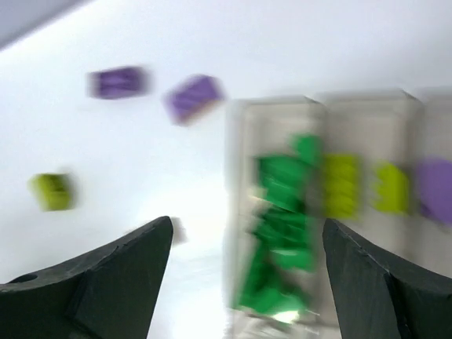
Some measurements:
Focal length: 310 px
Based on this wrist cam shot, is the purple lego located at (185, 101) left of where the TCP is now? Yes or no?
yes

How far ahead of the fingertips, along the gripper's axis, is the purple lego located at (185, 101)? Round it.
21 cm

